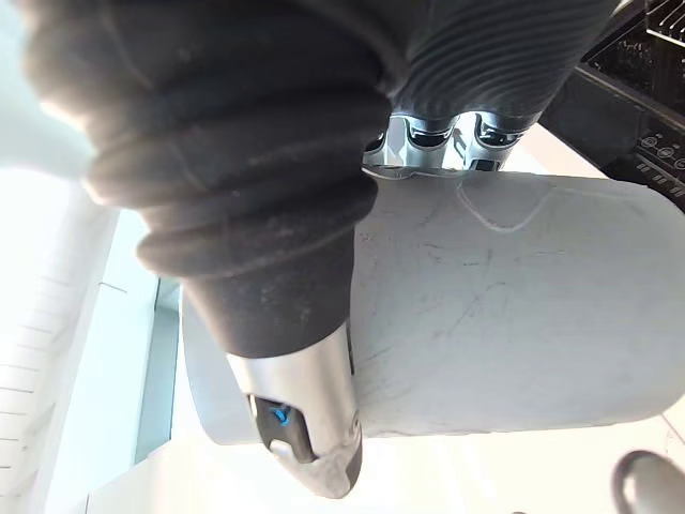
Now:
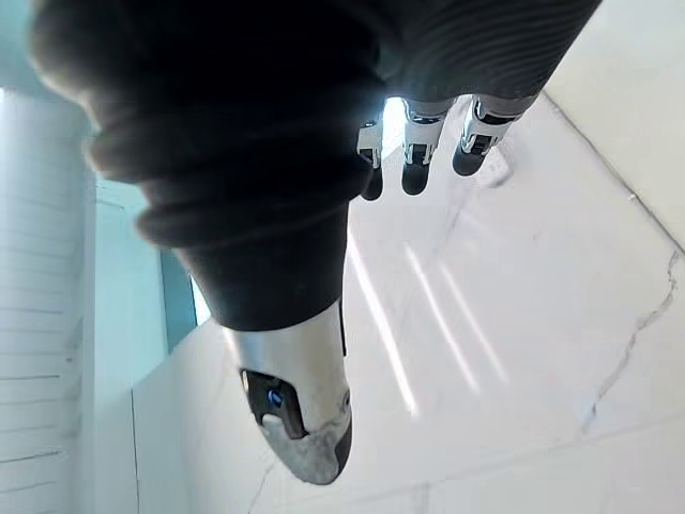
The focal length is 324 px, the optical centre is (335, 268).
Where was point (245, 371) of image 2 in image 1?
on the gripper
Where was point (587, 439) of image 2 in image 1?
out of view
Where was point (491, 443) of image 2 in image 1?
out of view
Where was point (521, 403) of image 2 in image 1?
out of view
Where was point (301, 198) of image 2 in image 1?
on the gripper
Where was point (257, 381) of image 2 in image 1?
on the gripper
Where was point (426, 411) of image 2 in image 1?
out of view
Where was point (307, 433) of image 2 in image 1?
on the gripper
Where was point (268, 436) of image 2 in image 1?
on the gripper
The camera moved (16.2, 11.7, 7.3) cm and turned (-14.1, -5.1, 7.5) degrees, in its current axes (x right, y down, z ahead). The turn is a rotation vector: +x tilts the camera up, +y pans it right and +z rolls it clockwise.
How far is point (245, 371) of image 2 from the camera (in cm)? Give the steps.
Same point in image 1: it moves with the camera, so can't triangulate
Depth ≈ 6.1 cm
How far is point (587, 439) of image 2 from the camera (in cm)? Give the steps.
Same point in image 1: out of view, so can't triangulate
Depth ≈ 50.2 cm
